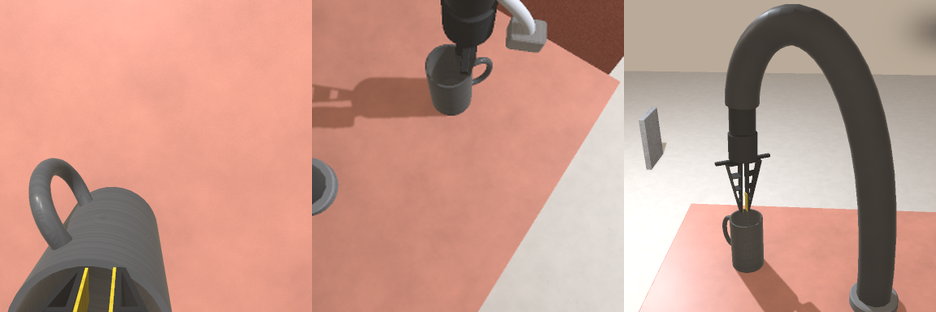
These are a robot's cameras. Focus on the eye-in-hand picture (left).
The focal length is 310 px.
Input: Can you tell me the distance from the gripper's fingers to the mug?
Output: Roughly 0.020 m.
